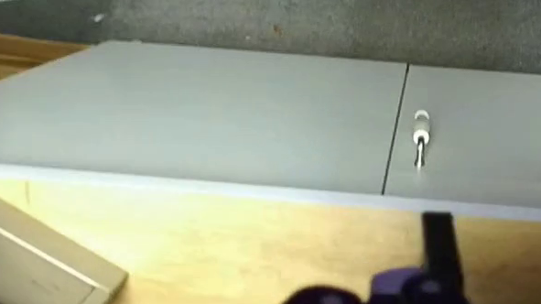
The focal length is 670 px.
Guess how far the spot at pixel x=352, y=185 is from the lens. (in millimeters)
601 mm
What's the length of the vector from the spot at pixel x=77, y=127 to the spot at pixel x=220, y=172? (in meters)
0.197 m
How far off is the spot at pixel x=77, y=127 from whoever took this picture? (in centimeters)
74.3 cm
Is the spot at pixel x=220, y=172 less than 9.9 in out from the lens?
No
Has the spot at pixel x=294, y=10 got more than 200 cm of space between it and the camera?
No
